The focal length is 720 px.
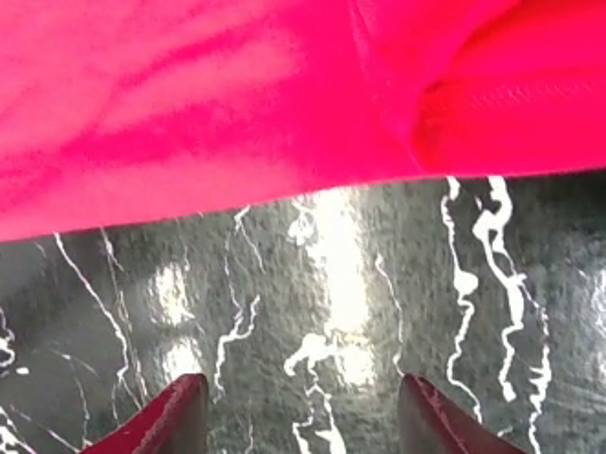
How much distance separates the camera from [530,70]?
18.5 cm

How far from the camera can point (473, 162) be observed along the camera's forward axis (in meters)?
0.195

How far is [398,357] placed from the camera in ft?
0.749

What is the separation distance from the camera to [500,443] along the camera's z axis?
103mm

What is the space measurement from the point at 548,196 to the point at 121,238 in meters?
0.145

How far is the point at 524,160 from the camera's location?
19.1cm

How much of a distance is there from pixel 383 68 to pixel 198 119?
65 mm

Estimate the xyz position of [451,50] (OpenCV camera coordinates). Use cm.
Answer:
(3.7, -4.4, 18.5)

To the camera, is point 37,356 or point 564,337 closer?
point 564,337

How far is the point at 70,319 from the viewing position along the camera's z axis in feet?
0.908

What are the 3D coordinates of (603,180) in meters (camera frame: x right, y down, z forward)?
(0.080, -0.012, 0.191)

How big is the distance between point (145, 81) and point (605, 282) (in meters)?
0.150

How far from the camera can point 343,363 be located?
0.237 meters

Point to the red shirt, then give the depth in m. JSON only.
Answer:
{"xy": [83, 55], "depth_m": 0.237}

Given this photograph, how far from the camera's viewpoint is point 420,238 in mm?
214

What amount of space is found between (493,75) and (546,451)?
0.116 meters

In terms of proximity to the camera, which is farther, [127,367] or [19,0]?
[127,367]

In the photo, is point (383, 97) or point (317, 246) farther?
point (317, 246)
